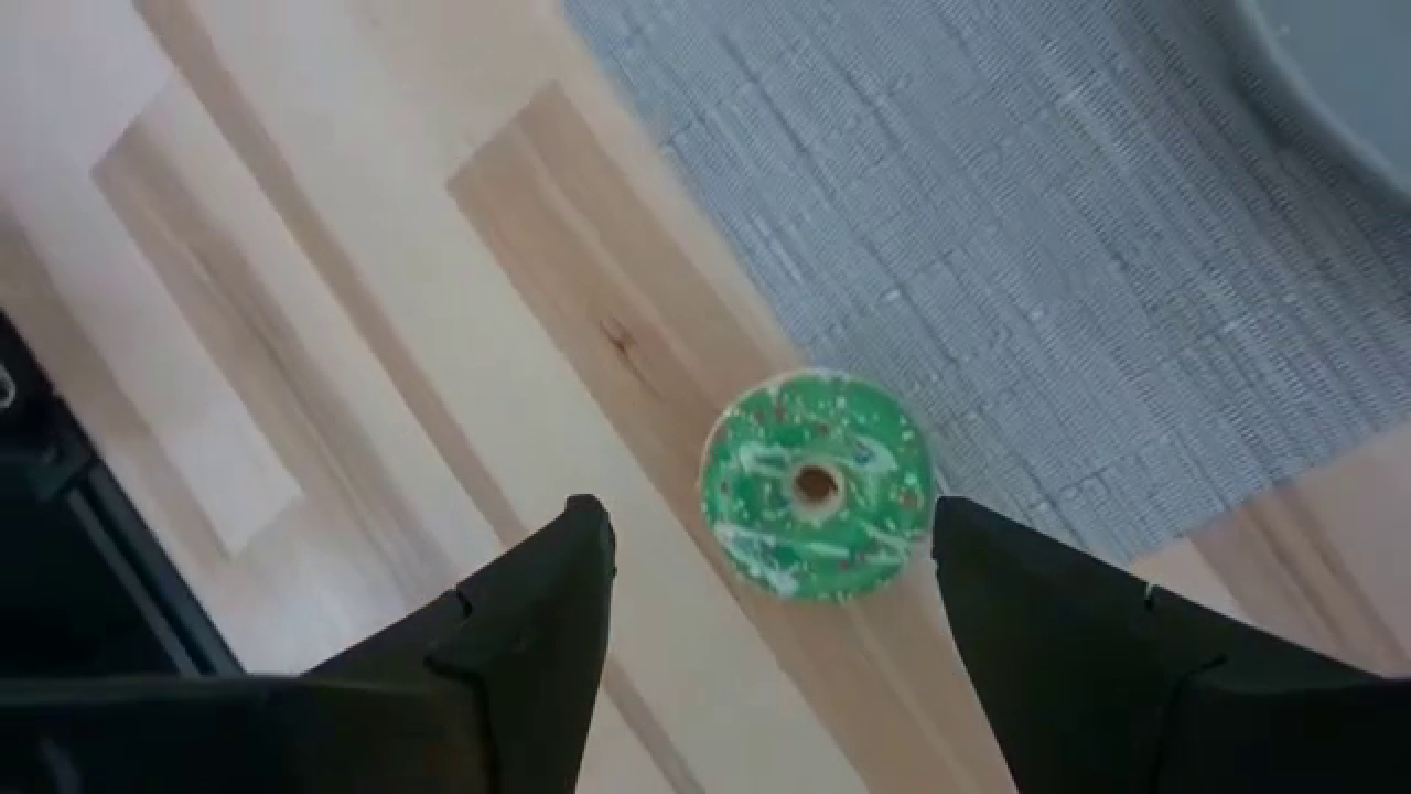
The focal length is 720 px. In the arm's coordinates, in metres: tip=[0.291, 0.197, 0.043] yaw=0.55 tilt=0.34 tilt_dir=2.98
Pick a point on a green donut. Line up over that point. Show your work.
Green donut: pixel (816, 466)
Going straight down, the gripper lands at: (807, 470)
Gap right in the image ≈ 0.002 m
Gap up in the image ≈ 0.001 m
Image right, in the arm's axes = (cos(yaw), sin(yaw)) = (cos(0.55), sin(0.55)) = (0.853, 0.523)
Image up, in the arm's axes = (-sin(yaw), cos(yaw)) = (-0.523, 0.853)
Move = gap right · image right + gap up · image up = 0.002 · (0.853, 0.523) + 0.001 · (-0.523, 0.853) = (0.001, 0.002) m
Goal = tip + move = (0.291, 0.197) + (0.001, 0.002) = (0.292, 0.199) m
Length of the move = √(0.001² + 0.002²) = 0.002 m
Lined up already (within 0.02 m)? 0.002 < 0.02, so yes
